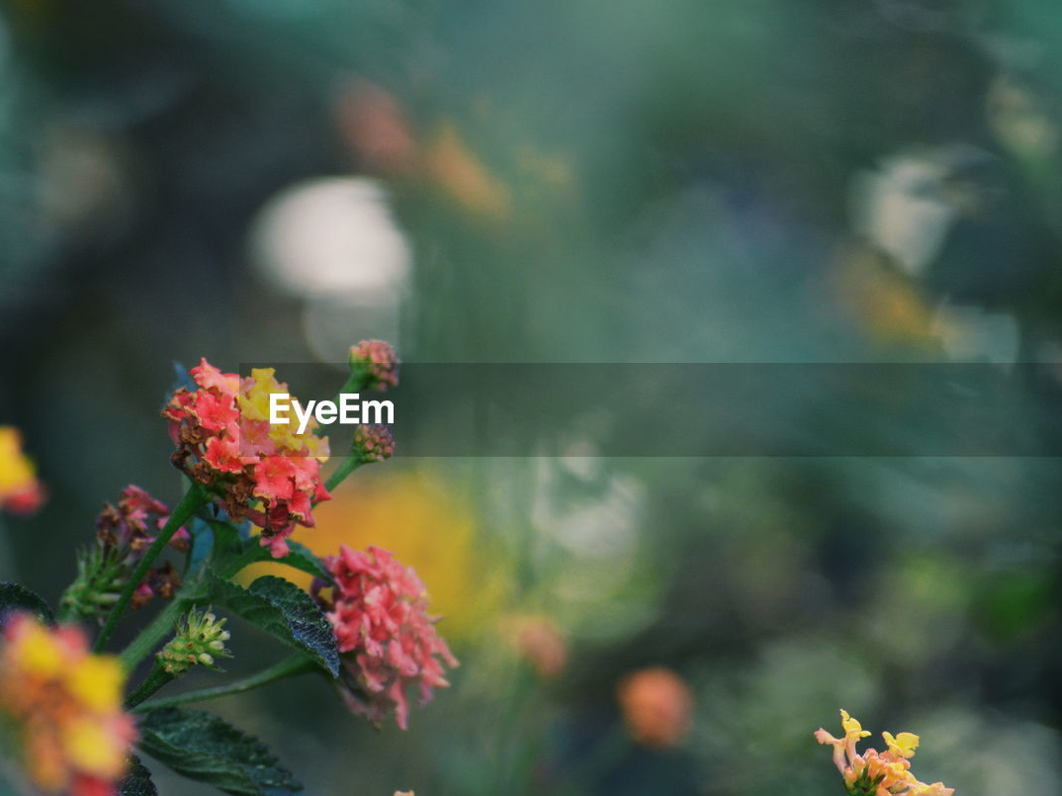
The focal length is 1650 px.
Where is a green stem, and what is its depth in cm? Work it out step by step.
Location: (235, 687)
Endpoints: (136, 710), (312, 663)
Size in pixels = √((312 − 136)² + (710 − 663)²) = 182 px
True size ≈ 2.9 cm
Distance = focal length × true size ÷ size in pixels = 1650 × 2.9 ÷ 182 = 26.3 cm
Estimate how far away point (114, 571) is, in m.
0.261
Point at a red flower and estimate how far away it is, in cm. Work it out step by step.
Location: (383, 633)
Endpoints: (350, 548), (406, 727)
Size in pixels = √((406 − 350)² + (727 − 548)²) = 188 px
True size ≈ 3.0 cm
Distance = focal length × true size ÷ size in pixels = 1650 × 3.0 ÷ 188 = 26.3 cm
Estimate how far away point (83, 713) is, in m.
0.199
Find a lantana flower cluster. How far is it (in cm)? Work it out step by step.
Location: (248, 452)
Endpoints: (193, 369), (307, 525)
Size in pixels = √((307 − 193)² + (525 − 369)²) = 193 px
True size ≈ 2.9 cm
Distance = focal length × true size ÷ size in pixels = 1650 × 2.9 ÷ 193 = 24.8 cm
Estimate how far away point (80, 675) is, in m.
0.199
